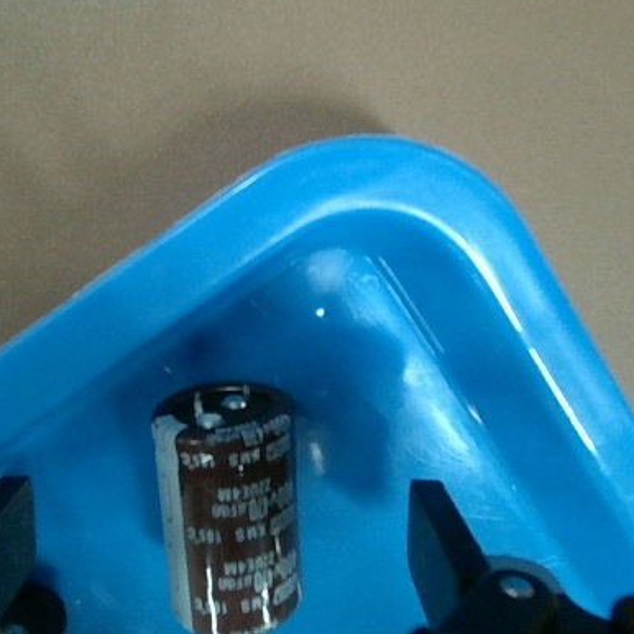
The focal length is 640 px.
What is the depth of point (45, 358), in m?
0.114
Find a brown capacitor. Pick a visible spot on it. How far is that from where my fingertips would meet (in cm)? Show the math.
Where the fingertips would meet: at (221, 513), depth ≈ 16.4 cm
Brown capacitor: at (232, 531), depth ≈ 12.6 cm
Forward = object depth - fingertip depth = 12.6 - 16.4 = -3.8 cm
Right of the fingertips ≈ 0.5 cm
Down from the fingertips ≈ -1.1 cm
Total distance = √(forward² + right² + down²) = √((-3.8)² + 0.5² + (-1.1)²) = 4.0 cm
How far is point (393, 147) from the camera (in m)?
0.112
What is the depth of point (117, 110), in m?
0.137
